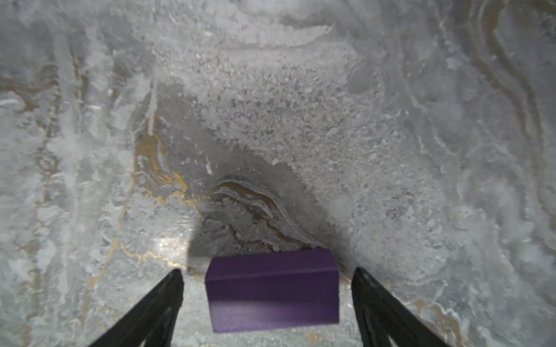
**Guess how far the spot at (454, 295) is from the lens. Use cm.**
10.9 cm, roughly.

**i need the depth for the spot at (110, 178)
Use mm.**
Roughly 94 mm from the viewpoint.

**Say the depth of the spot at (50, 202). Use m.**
Maybe 0.096 m.

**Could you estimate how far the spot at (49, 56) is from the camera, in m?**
It's about 0.084 m away.

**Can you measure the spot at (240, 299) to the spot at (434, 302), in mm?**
Roughly 109 mm in a straight line.

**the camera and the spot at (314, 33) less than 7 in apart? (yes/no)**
Yes.

